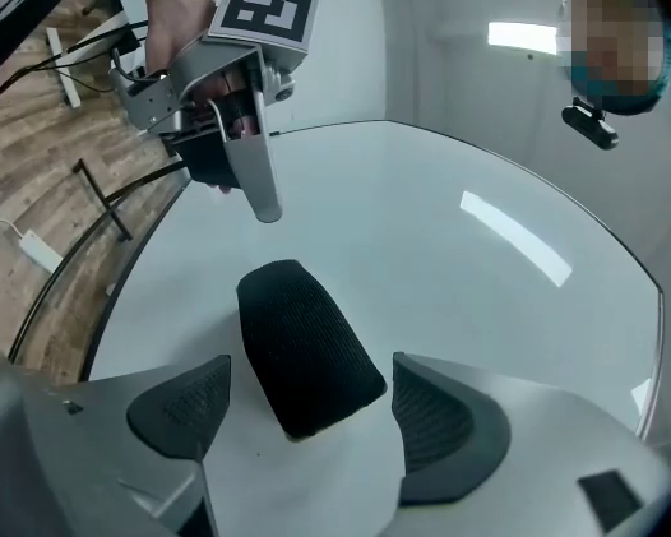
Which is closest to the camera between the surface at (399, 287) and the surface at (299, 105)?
The surface at (399, 287).
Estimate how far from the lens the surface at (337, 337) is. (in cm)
9.5 cm.
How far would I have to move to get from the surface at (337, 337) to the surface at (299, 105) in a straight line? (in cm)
211.1 cm.
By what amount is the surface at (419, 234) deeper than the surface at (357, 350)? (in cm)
11.1 cm.
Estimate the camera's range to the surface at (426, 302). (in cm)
14.7 cm.
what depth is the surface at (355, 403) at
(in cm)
7.7 cm.
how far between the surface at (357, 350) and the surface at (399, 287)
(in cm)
8.1 cm.
